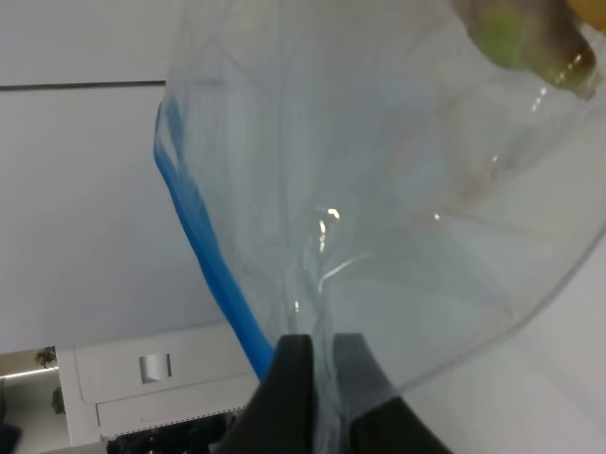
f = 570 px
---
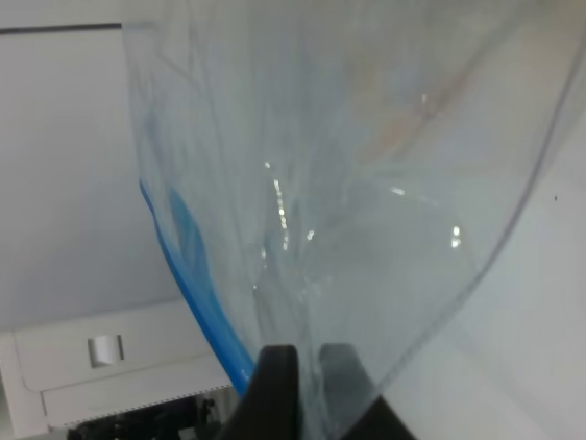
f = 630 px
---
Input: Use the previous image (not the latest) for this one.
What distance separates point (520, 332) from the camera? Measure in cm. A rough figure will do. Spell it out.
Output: twenty-seven centimetres
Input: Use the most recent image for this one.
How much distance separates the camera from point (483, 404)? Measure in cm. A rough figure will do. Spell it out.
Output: nine centimetres
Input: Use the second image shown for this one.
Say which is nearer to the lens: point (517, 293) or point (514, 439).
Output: point (514, 439)
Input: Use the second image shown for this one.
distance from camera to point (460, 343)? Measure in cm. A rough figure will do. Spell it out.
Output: twenty-five centimetres
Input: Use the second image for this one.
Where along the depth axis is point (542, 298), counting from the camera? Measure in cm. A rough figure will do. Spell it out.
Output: twenty-one centimetres
